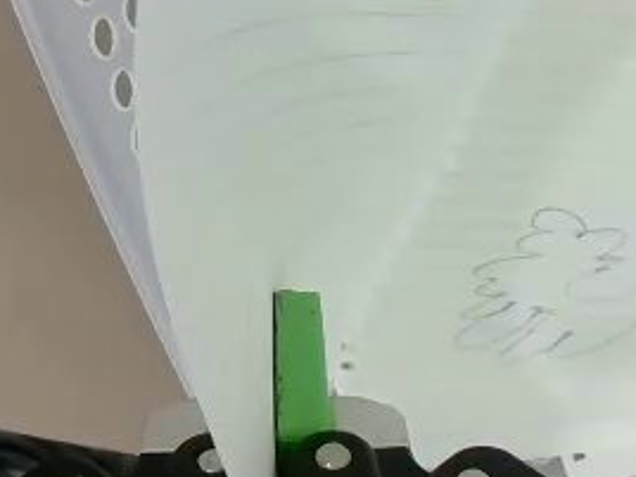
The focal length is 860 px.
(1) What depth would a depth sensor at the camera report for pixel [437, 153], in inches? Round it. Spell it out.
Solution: eight inches
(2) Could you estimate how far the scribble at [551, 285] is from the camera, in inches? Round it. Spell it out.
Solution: eight inches
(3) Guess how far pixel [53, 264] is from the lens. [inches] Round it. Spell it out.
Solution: twelve inches
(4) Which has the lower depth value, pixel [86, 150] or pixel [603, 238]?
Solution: pixel [86, 150]
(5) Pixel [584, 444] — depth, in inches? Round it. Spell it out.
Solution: ten inches
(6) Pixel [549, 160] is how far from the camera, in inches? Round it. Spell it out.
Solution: eight inches
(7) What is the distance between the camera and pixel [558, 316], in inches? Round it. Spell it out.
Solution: nine inches
